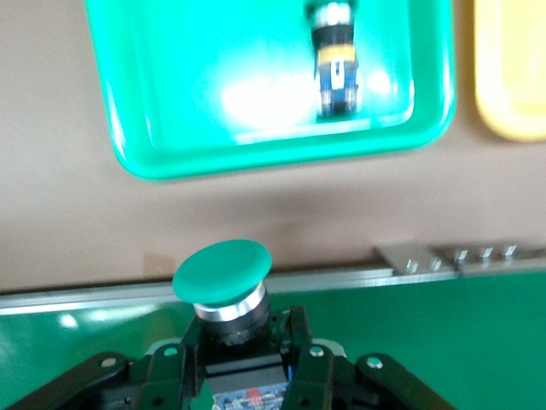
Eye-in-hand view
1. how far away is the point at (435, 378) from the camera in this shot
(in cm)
Roughly 21.3 cm from the viewpoint.
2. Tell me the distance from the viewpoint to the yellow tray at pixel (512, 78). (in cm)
Around 24.0 cm.
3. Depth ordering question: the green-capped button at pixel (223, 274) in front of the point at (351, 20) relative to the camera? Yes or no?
yes
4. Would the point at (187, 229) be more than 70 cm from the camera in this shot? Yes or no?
no
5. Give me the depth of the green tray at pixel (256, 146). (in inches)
Around 10.2 in.
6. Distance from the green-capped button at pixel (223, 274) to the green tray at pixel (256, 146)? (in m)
Looks like 0.149 m.
